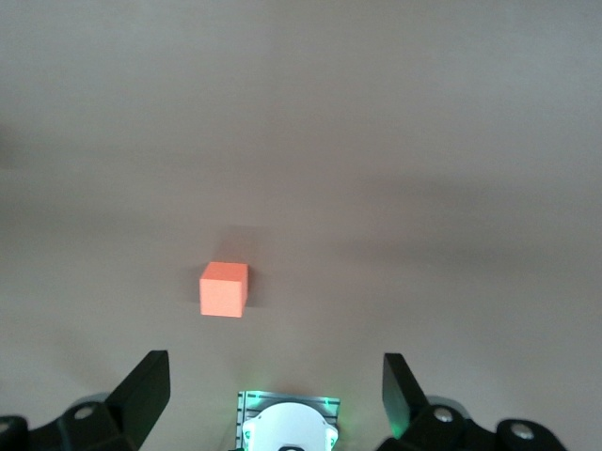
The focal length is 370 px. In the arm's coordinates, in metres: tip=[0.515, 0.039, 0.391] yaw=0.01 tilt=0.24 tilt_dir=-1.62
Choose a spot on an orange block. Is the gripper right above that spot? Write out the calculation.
Orange block: at (224, 281)
Where the gripper would land: (296, 174)
Gap right in the picture ≈ -0.107 m
Gap up in the picture ≈ -0.147 m
Picture right, in the arm's axes = (cos(yaw), sin(yaw)) = (cos(0.01), sin(0.01)) = (1.000, 0.010)
Picture up, in the arm's axes = (-sin(yaw), cos(yaw)) = (-0.010, 1.000)
Move = gap right × picture right + gap up × picture up = -0.107 × (1.000, 0.010) + (-0.147) × (-0.010, 1.000) = (-0.106, -0.148) m
Target = tip + move = (0.515, 0.039) + (-0.106, -0.148) = (0.409, -0.109) m
Distance to move = √((-0.106)² + (-0.148)²) = 0.182 m
Lined up (within 0.02 m)? 0.182 ≥ 0.02, so no
